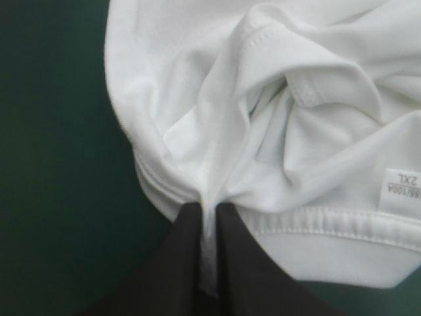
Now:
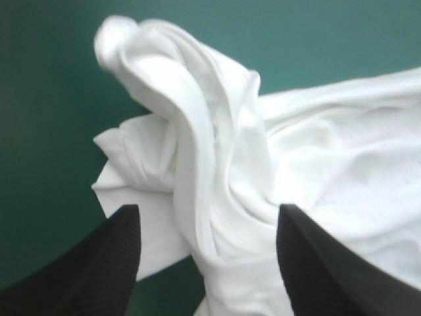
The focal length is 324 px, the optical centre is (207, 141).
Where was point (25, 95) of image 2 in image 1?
out of view
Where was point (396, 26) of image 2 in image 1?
out of view
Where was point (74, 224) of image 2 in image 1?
out of view
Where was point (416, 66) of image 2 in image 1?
out of view
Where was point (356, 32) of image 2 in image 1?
out of view
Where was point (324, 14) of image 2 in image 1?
out of view
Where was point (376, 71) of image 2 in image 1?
out of view
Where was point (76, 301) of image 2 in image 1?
on the gripper
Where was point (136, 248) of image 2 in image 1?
on the gripper
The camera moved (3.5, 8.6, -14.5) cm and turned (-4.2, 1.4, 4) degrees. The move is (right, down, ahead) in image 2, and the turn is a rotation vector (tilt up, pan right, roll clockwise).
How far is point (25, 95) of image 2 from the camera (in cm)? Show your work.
In image 1: out of view, so can't triangulate
Depth by eye ≈ 26.7 cm
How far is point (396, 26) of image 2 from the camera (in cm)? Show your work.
In image 1: out of view, so can't triangulate
Depth by eye ≈ 27.6 cm
